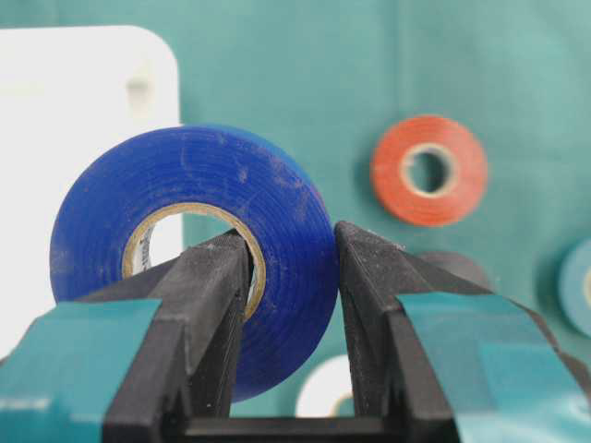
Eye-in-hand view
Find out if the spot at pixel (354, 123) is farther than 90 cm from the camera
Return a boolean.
False
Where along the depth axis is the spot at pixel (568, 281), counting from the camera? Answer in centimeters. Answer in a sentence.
In this image, the depth of the spot at pixel (568, 281) is roughly 39.7 cm.
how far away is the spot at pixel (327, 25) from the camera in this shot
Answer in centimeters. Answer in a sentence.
From the lens, the spot at pixel (327, 25) is about 42.9 cm away.
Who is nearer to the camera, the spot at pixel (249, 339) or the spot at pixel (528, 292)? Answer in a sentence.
Comparing the spot at pixel (249, 339) and the spot at pixel (528, 292), the smaller distance from the camera belongs to the spot at pixel (249, 339).
